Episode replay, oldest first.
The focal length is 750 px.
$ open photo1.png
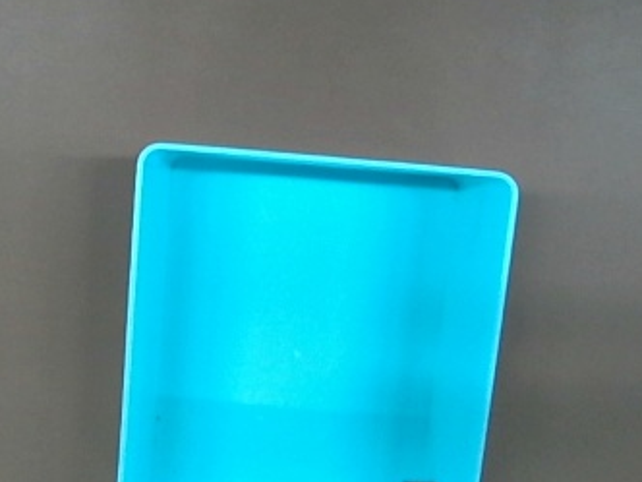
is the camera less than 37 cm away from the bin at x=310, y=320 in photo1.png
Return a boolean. False
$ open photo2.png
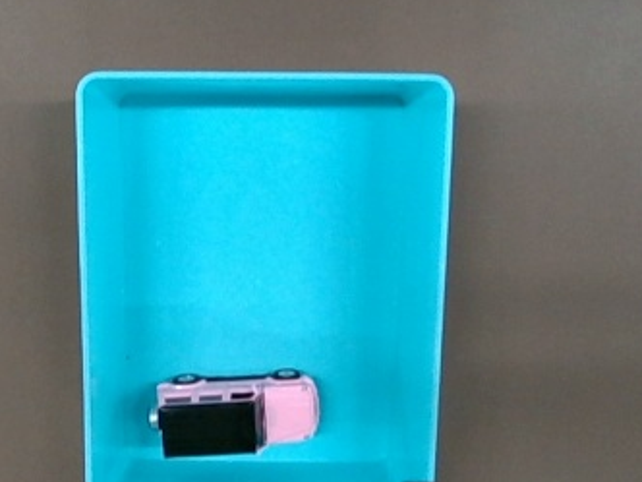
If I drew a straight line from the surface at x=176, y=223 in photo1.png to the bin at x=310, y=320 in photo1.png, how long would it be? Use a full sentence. The segment joining the surface at x=176, y=223 in photo1.png and the bin at x=310, y=320 in photo1.png has a length of 12.9 cm.
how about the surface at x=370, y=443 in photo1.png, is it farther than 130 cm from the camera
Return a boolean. False
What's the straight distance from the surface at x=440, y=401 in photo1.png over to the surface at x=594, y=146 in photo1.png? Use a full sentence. A straight line from the surface at x=440, y=401 in photo1.png to the surface at x=594, y=146 in photo1.png would be 22.7 cm long.
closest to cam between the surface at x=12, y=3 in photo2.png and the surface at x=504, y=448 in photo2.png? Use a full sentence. Measured from the camera, the closer of the surface at x=12, y=3 in photo2.png and the surface at x=504, y=448 in photo2.png is the surface at x=12, y=3 in photo2.png.
